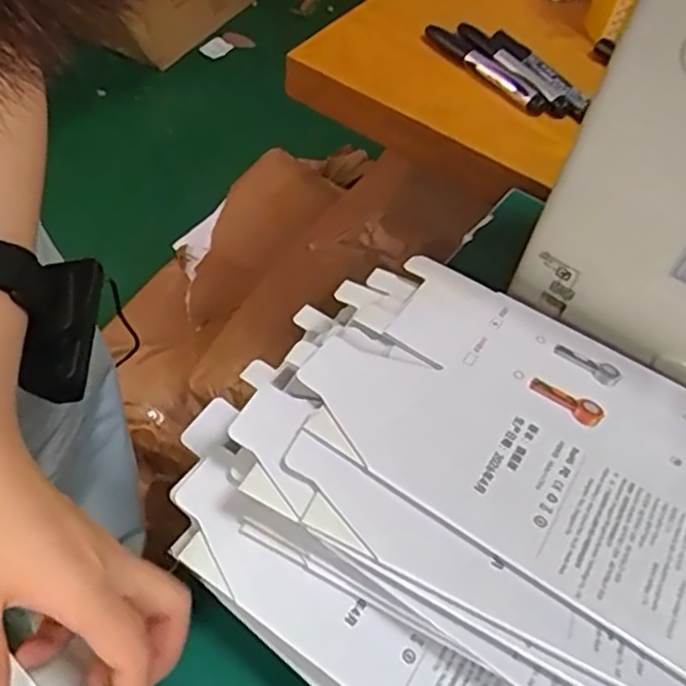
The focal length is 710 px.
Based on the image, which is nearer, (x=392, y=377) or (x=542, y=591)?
(x=542, y=591)

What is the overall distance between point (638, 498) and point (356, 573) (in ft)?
0.389

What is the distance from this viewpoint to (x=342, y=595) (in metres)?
0.298

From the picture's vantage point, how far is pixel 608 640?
0.269 m

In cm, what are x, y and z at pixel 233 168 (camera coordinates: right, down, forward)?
(-27.8, -44.4, 175.4)

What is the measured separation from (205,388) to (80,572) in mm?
644

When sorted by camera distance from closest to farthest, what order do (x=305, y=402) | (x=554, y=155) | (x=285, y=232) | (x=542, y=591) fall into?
(x=542, y=591)
(x=305, y=402)
(x=554, y=155)
(x=285, y=232)

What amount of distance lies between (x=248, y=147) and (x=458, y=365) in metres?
1.554

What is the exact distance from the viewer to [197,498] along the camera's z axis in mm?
314

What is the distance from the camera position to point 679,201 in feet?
1.027

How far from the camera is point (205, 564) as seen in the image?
0.985 feet

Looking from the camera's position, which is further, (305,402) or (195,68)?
(195,68)

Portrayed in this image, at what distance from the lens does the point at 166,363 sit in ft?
3.620

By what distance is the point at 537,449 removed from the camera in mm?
316

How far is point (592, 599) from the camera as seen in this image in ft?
0.896

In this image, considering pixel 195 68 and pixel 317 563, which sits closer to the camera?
pixel 317 563

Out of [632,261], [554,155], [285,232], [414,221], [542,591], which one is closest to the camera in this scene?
[542,591]

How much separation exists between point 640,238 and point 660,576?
14.9cm

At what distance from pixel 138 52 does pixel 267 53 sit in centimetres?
34.7

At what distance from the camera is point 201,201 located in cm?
174.8

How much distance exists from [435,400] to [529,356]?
0.187 ft

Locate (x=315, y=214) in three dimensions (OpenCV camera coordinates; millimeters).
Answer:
(-53, -236, 1284)

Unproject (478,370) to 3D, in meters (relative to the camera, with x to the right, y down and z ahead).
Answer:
(0.062, 0.012, 0.339)
